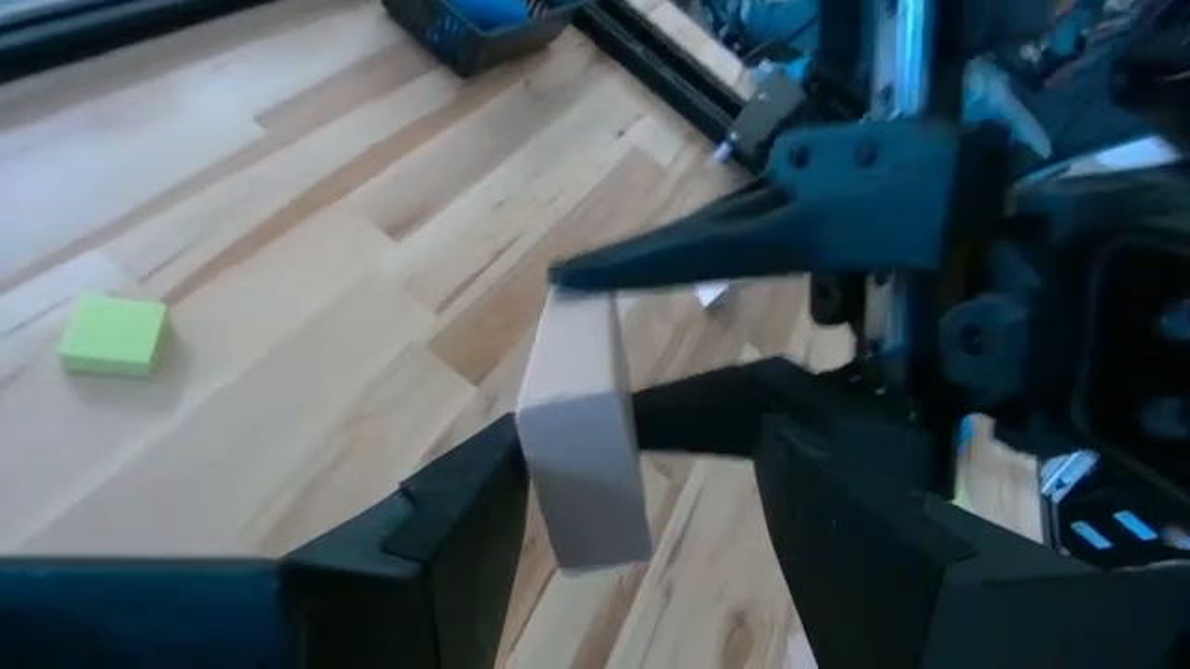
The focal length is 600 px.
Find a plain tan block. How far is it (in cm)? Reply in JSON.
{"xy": [571, 407], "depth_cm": 9.3}
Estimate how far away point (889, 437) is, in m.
0.132
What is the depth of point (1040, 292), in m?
0.127
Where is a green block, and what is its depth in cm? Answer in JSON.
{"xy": [108, 344], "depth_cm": 24.9}
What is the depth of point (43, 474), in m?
0.231
